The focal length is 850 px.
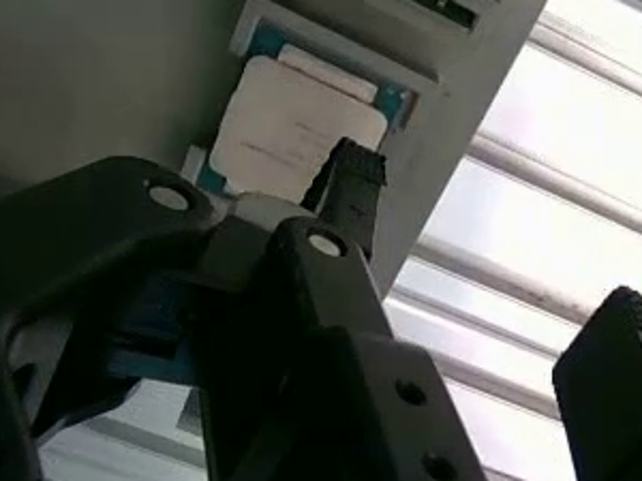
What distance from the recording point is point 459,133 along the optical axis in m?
0.258

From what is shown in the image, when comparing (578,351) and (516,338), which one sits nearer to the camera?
(578,351)

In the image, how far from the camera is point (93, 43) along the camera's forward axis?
25.9 cm

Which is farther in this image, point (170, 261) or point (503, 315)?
point (503, 315)

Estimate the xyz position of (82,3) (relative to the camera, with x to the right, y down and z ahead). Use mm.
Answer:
(-66, -67, 254)

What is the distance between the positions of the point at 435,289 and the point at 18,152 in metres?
0.140

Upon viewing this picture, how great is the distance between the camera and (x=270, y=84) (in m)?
0.244

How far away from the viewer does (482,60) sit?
247mm

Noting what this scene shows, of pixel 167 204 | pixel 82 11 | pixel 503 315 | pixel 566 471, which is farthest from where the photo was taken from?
pixel 566 471

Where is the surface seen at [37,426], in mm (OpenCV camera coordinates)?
(-32, 21, 99)

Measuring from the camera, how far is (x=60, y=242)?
0.096 meters

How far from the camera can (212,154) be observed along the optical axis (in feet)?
0.836

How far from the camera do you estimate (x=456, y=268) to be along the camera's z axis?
0.937 ft

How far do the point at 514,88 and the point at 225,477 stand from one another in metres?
0.184

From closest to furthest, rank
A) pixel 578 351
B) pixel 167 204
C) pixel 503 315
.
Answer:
pixel 167 204 < pixel 578 351 < pixel 503 315

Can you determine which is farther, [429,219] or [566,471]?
[566,471]

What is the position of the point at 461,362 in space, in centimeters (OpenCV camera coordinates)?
(5.1, 4.4, 30.2)

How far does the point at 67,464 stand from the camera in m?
0.341

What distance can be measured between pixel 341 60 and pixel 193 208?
0.139 metres

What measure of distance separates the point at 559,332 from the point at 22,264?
0.235 m

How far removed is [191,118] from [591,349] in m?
0.158

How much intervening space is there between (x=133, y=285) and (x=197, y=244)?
1.0 cm

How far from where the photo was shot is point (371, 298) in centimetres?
10.6
